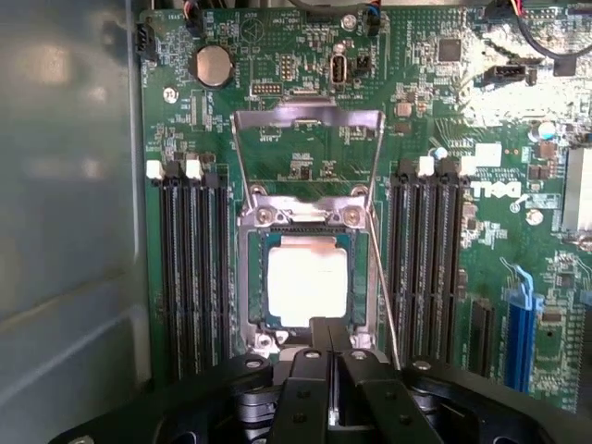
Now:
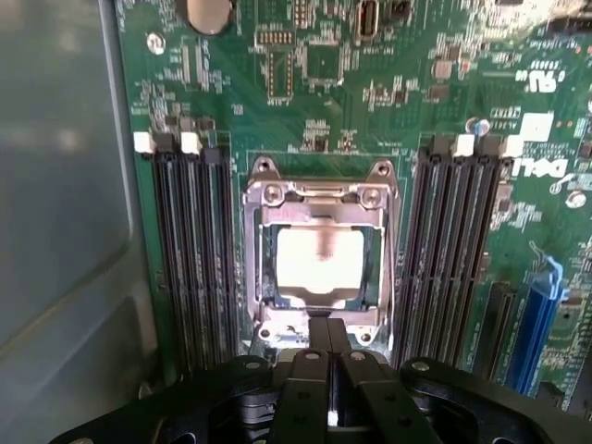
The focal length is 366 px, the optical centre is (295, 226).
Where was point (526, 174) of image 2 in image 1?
[487, 195]
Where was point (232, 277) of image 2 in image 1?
[226, 300]
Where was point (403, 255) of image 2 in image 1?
[385, 274]
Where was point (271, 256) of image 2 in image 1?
[263, 277]
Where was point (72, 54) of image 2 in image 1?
[104, 96]
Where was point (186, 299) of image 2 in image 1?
[182, 323]
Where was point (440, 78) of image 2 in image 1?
[402, 116]
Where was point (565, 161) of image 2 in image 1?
[519, 183]
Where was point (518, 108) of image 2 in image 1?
[470, 139]
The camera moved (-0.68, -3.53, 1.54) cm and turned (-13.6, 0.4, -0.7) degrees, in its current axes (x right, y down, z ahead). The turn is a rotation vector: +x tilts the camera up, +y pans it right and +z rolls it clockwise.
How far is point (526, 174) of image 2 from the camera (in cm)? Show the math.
In image 1: (487, 195)
Lens distortion: small
Corrected for the turn = (487, 195) rotated by (13.6, -0.4, 0.7) degrees = (494, 107)
Shift in y = 107 - 174 = -67 px
Pixels from centre = 107 - 226 = -119 px
Depth = (focal length * move down - pixels from centre * move ahead) / shift = (366 * (-3.53) - (-119) * 1.54) / (-67) = (-1291.98 - (-183.26)) / (-67) = -1108.72 / (-67) = 16.5 cm
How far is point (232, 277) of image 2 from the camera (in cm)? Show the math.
In image 1: (226, 300)
Lens distortion: small
Corrected for the turn = (226, 300) rotated by (13.6, -0.4, 0.7) degrees = (224, 211)
Shift in y = 211 - 277 = -66 px
Pixels from centre = 211 - 226 = -15 px
Depth = (focal length * move down - pixels from centre * move ahead) / shift = (366 * (-3.53) - (-15) * 1.54) / (-66) = (-1291.98 - (-23.1)) / (-66) = -1268.88 / (-66) = 19.2 cm
